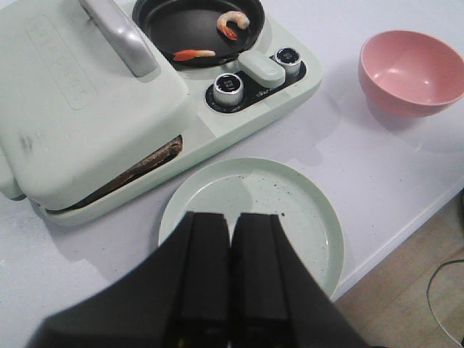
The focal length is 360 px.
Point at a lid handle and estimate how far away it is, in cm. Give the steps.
Pixel: (119, 30)
Edges: (108, 41), (133, 22)
Size in pixels = √((133 - 108)² + (41 - 22)²) = 31 px
Real size ≈ 2.6 cm
Depth = focal length × real size / size in pixels = 360 × 2.6 / 31 = 30.2 cm
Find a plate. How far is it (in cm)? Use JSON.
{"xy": [229, 188], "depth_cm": 40.4}
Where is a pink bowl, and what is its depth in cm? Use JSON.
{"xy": [411, 74], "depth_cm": 49.3}
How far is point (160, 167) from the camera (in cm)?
35.3
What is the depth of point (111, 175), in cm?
31.2
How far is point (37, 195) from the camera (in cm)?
28.8
